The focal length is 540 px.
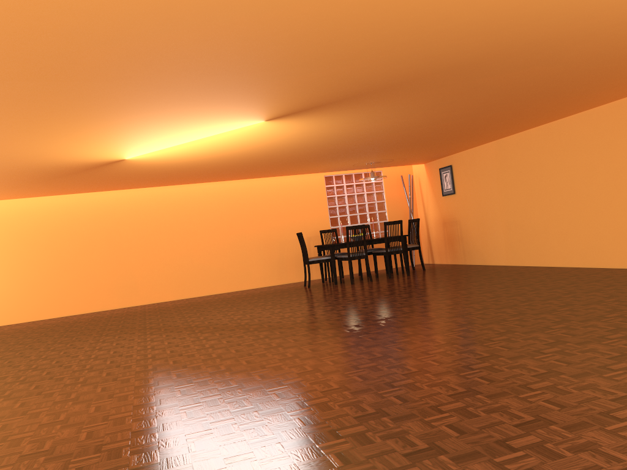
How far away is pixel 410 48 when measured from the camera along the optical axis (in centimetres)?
307

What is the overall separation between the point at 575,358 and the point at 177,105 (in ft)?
9.29

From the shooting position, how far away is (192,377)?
3136 millimetres

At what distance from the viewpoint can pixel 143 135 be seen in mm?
4458

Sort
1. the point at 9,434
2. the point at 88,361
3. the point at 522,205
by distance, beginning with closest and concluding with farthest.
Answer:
the point at 9,434 → the point at 88,361 → the point at 522,205

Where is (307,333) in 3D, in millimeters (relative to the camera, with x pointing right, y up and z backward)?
(-48, -745, -4088)

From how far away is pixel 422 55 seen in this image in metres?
3.23

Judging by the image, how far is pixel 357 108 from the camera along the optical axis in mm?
4429

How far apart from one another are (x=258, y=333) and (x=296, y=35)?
2.48 metres

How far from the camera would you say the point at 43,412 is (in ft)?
9.05

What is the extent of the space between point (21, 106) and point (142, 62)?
1.02m

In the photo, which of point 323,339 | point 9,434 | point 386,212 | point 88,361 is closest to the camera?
point 9,434

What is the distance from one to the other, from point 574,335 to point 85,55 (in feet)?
9.67

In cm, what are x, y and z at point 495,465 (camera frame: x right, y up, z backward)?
(53, -67, -158)

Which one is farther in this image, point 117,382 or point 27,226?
point 27,226

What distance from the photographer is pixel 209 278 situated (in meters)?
8.52

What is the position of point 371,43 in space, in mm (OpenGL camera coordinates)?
(314, 1028, -2917)

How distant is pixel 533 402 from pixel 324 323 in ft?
8.32

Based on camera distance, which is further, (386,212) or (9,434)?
(386,212)

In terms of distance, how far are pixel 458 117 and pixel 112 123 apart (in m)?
3.22

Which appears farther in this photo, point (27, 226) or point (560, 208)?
point (27, 226)

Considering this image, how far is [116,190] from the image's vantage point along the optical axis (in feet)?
26.8

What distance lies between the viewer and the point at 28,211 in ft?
25.6
